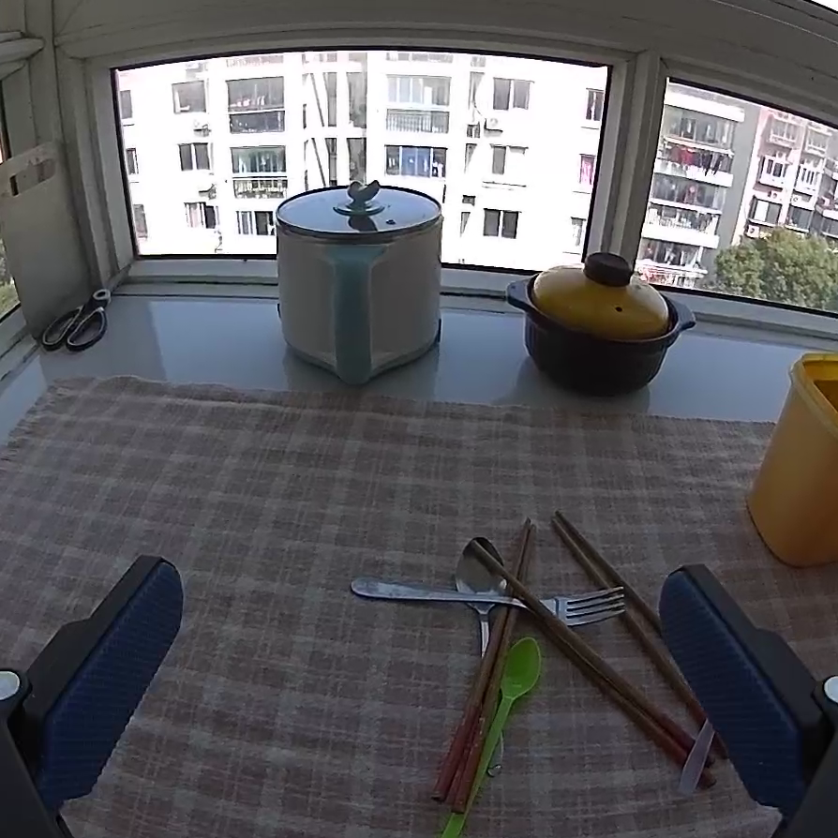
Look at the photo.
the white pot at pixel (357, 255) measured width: 15.9 centimetres
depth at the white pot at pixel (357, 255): 48.5 centimetres
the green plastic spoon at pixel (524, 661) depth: 32.5 centimetres
